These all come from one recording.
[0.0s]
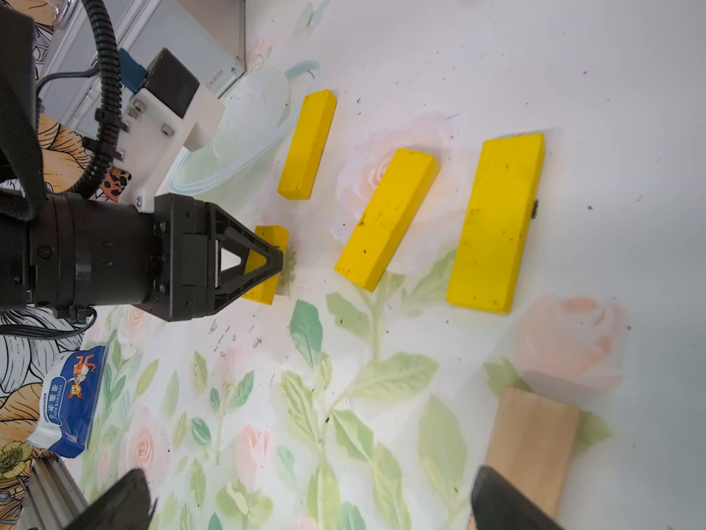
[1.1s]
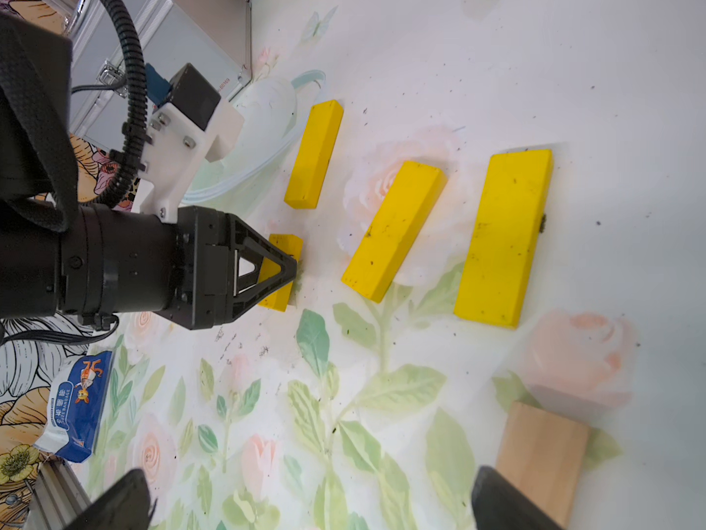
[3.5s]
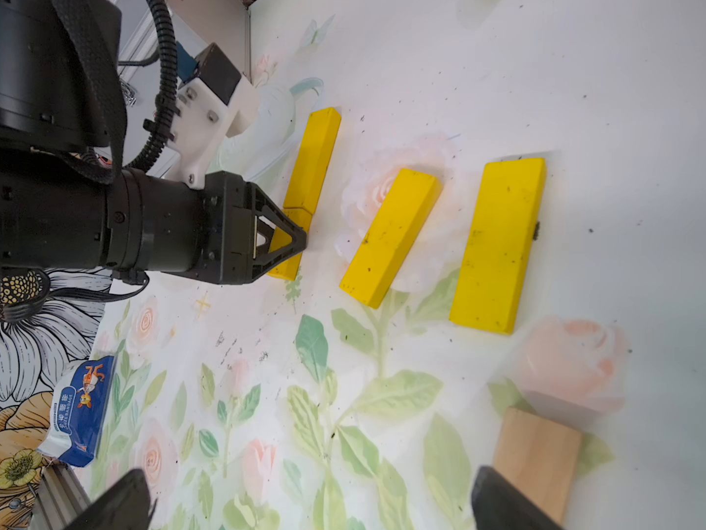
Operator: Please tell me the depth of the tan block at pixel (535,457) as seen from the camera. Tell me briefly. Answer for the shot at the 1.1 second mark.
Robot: Depth: 14.8 centimeters.
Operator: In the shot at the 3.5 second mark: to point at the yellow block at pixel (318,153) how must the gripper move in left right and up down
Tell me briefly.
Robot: 0.6 centimeters to the right and 5.8 centimeters up should do it.
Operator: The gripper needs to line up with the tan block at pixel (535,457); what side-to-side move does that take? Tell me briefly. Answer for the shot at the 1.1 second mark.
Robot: I'd say 10.1 centimeters to the right.
